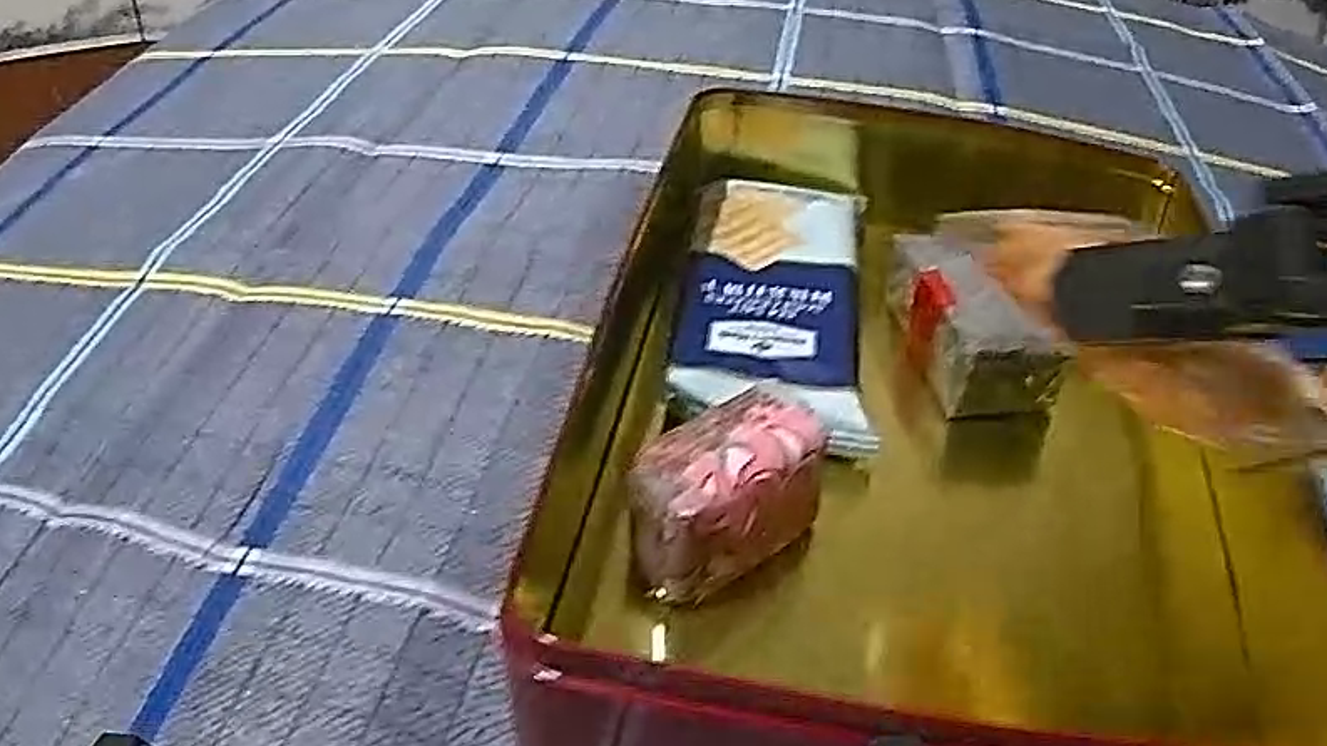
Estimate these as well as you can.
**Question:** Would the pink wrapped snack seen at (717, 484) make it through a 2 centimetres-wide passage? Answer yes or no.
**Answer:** No.

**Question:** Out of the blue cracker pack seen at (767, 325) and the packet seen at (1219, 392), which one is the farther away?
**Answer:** The blue cracker pack.

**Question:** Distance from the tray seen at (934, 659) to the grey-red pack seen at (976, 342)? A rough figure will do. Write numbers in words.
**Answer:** Nine centimetres.

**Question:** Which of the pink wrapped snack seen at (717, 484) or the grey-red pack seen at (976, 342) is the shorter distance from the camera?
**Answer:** The pink wrapped snack.

